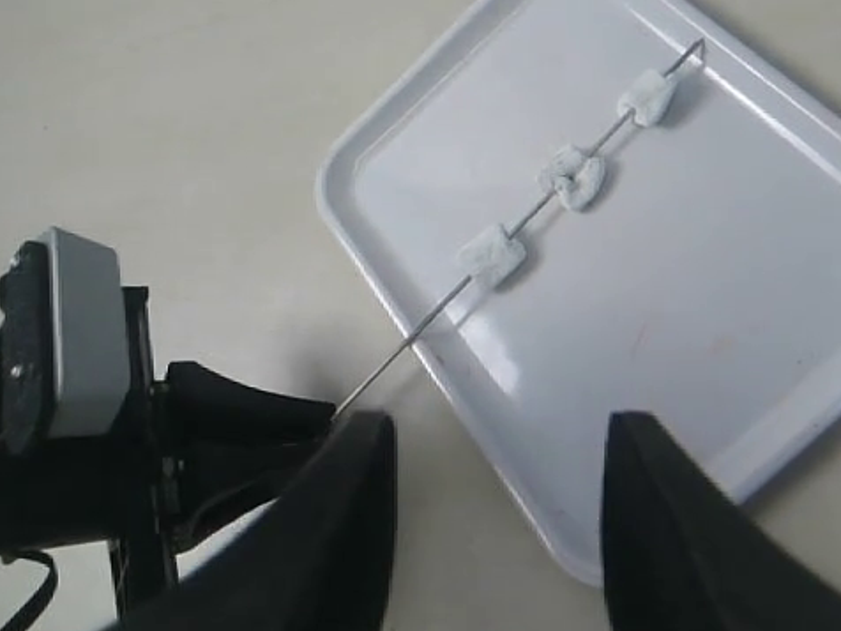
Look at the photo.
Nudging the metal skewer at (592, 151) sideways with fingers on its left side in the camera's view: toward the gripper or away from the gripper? away from the gripper
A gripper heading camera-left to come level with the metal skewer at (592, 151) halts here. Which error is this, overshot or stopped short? overshot
